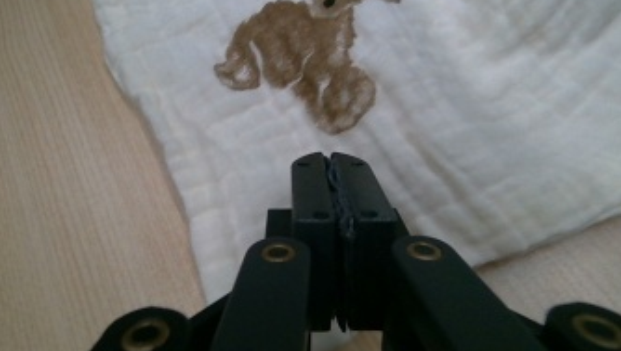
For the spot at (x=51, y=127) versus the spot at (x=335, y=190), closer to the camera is the spot at (x=335, y=190).
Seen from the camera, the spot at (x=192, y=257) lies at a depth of 4.7 inches.
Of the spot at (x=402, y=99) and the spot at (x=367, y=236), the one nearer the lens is the spot at (x=367, y=236).
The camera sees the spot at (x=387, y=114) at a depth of 5.3 inches.
